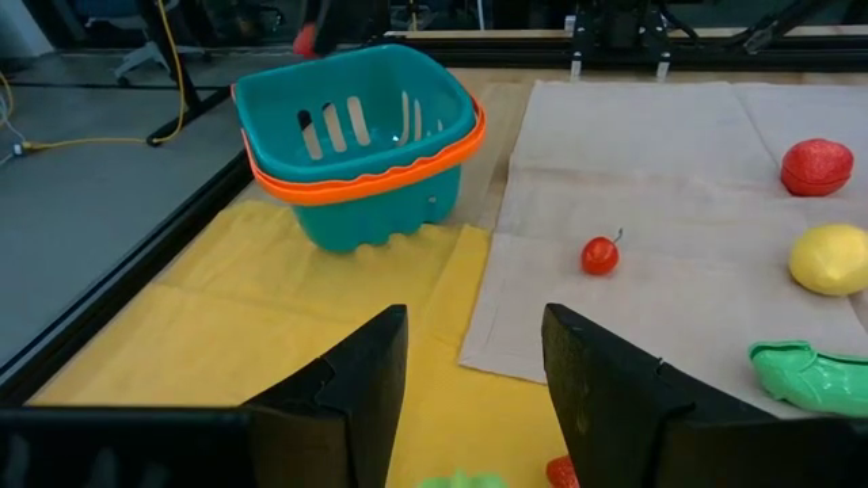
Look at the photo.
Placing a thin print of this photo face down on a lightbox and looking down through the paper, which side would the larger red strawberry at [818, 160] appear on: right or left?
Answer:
Left.
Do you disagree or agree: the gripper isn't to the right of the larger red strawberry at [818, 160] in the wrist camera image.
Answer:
Agree.
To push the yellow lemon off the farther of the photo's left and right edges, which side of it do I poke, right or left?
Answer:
Right.
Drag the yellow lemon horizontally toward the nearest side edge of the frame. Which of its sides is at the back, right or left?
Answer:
Left.
